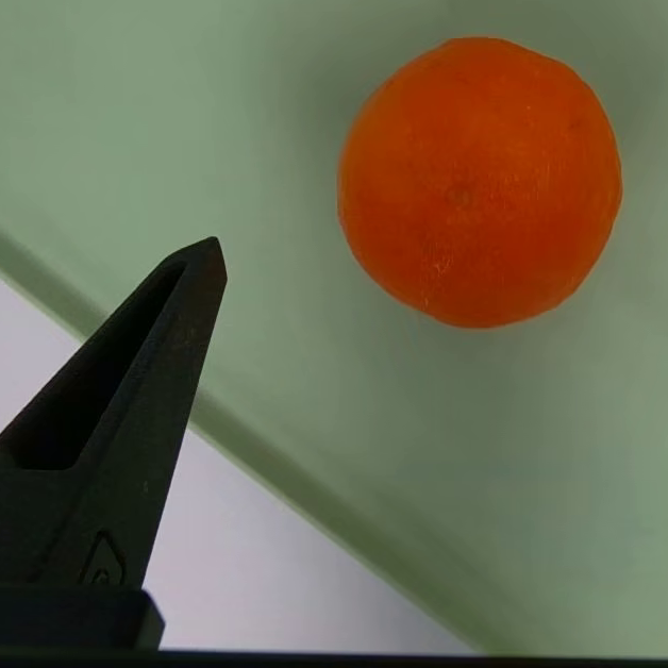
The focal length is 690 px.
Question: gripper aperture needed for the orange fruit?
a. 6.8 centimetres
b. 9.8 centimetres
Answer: a.

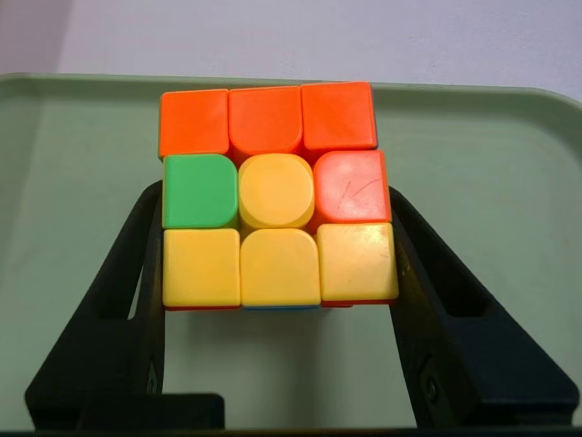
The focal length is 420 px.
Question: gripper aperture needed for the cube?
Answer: 1.9 centimetres

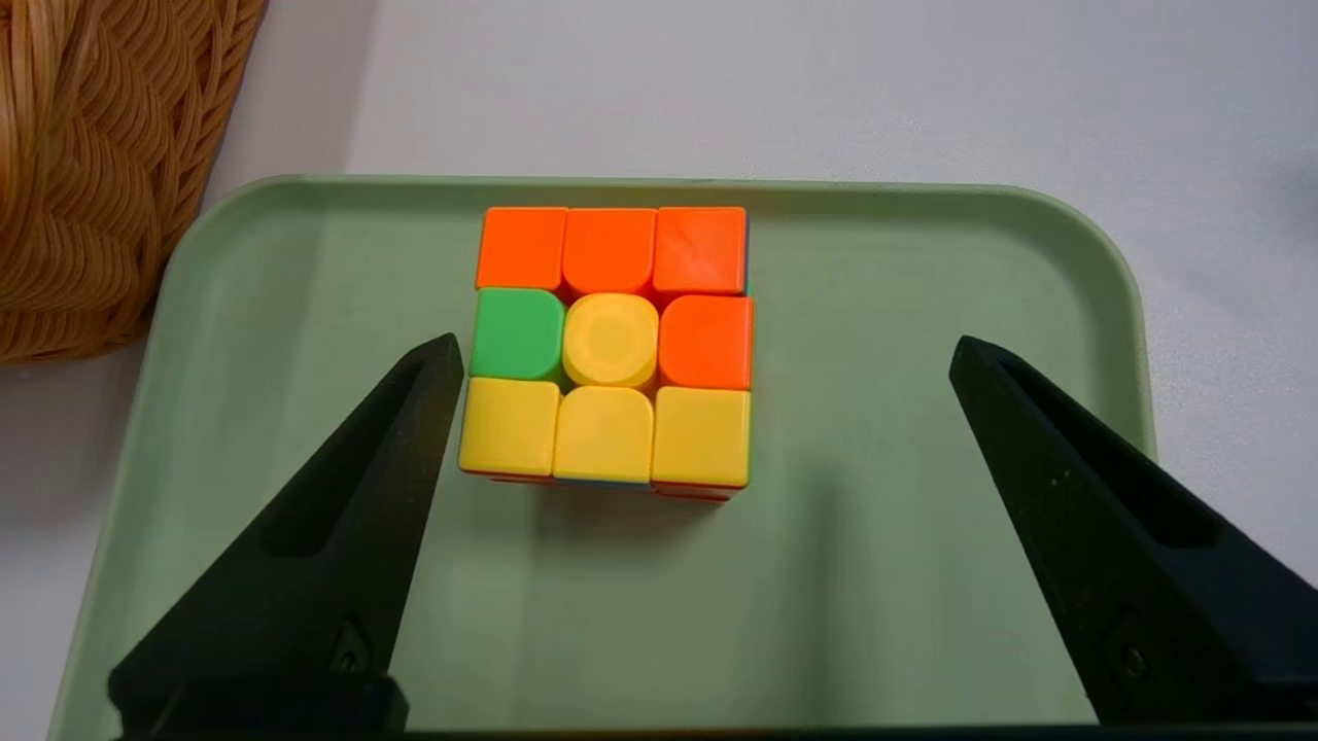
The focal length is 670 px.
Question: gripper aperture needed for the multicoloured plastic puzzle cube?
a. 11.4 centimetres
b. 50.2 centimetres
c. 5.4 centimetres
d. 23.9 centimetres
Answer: c.

